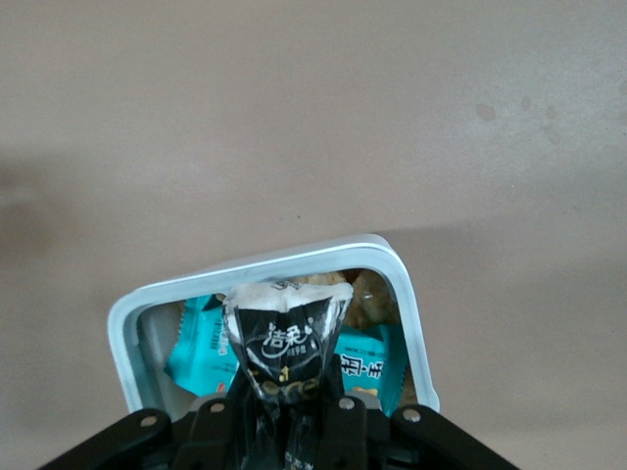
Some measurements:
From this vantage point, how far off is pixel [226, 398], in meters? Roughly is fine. 0.12 meters.
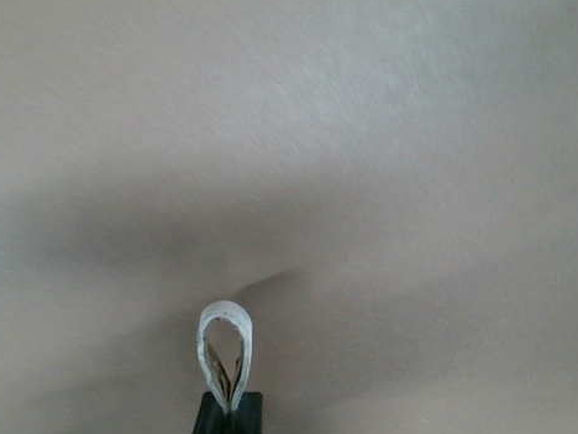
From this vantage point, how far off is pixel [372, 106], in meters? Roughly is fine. 0.16 meters.
